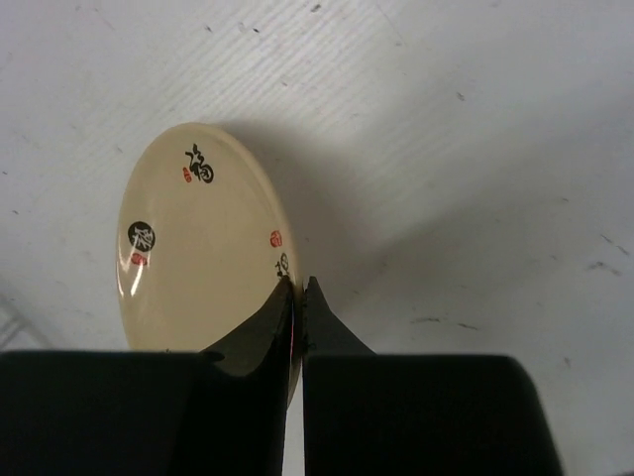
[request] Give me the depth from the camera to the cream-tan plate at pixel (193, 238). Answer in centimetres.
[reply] About 19 cm from the camera.
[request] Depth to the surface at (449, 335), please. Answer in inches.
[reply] 8 in, roughly.
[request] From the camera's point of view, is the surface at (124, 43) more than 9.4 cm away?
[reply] yes
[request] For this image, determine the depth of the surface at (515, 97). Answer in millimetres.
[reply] Its depth is about 160 mm.
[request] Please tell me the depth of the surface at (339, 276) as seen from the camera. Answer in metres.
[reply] Depth: 0.21 m.
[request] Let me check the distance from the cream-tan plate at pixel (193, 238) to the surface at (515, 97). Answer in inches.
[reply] roughly 6 in
